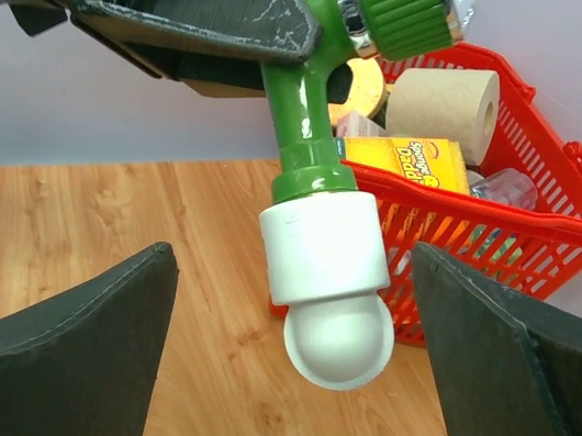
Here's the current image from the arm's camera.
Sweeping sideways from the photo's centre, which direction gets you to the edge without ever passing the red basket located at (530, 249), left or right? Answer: left
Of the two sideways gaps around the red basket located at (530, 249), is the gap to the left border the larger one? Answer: yes
